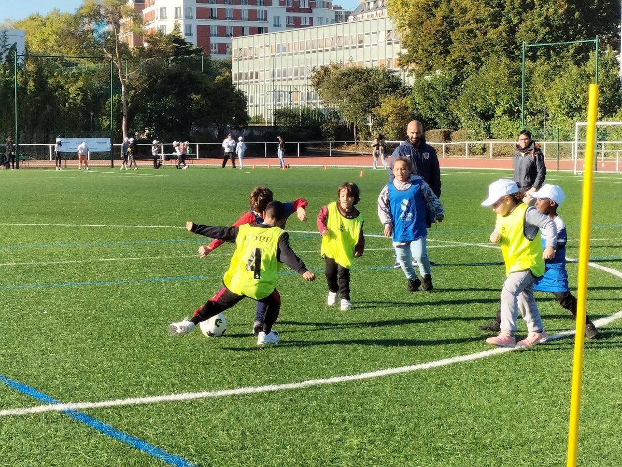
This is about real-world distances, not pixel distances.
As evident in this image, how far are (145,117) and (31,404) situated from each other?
182 feet

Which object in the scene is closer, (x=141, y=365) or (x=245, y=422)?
(x=245, y=422)

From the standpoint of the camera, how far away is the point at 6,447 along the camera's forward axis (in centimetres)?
452

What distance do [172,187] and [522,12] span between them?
41431mm

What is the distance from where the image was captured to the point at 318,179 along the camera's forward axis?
31328 mm

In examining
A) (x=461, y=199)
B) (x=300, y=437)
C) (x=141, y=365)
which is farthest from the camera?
(x=461, y=199)

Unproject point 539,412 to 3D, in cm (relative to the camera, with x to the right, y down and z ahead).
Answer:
(137, 107, 510)

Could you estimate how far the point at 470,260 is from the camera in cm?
1146

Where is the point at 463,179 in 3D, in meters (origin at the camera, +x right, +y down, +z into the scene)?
(5.50, -1.96, 30.89)

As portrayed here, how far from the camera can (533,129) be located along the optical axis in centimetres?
4703

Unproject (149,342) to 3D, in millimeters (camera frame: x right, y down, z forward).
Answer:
(-1287, 870, 6805)

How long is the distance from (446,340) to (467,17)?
5894 cm

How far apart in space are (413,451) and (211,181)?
2553 centimetres

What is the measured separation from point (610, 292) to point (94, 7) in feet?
188

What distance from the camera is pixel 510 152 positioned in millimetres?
49031

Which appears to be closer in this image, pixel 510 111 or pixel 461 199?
pixel 461 199

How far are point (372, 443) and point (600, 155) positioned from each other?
35.3 meters

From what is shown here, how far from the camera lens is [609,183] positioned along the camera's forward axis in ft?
91.0

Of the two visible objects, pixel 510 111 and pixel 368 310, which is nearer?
pixel 368 310

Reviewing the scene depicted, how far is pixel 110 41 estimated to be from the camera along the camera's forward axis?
6206 centimetres

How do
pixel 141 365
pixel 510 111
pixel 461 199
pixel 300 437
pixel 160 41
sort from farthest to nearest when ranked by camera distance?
pixel 160 41
pixel 510 111
pixel 461 199
pixel 141 365
pixel 300 437

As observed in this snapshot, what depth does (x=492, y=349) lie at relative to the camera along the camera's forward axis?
6.60m

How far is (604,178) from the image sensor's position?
102ft
